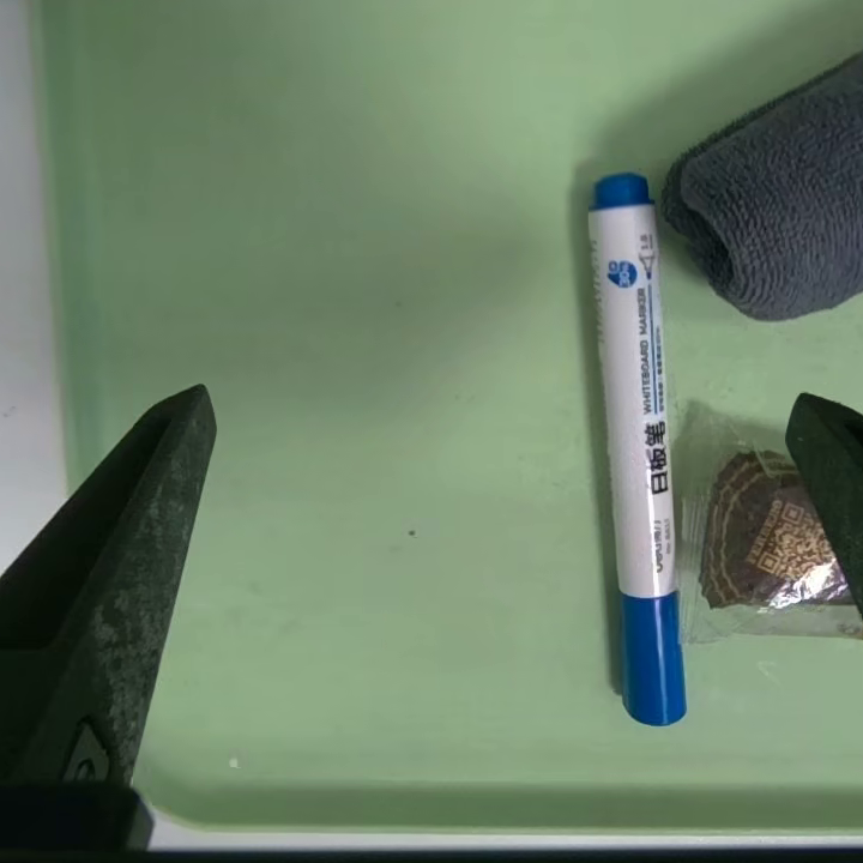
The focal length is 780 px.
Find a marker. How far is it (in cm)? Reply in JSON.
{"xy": [639, 454], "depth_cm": 19.6}
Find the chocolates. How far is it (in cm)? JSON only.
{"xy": [756, 545], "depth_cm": 18.8}
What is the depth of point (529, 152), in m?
0.195
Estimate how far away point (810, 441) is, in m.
0.116
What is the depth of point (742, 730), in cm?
22.9
